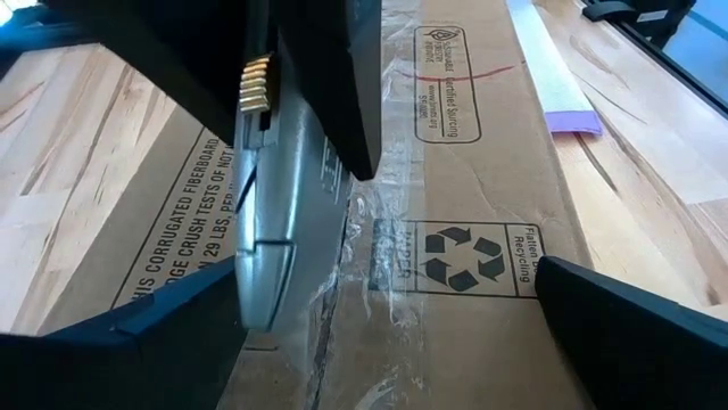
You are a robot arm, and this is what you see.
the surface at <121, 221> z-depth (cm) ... 12.9
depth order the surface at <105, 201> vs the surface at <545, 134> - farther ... surface at <105, 201>
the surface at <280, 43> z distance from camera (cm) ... 7.5
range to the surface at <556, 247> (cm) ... 12.0
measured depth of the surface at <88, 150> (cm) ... 33.9
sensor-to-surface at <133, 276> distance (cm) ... 11.6
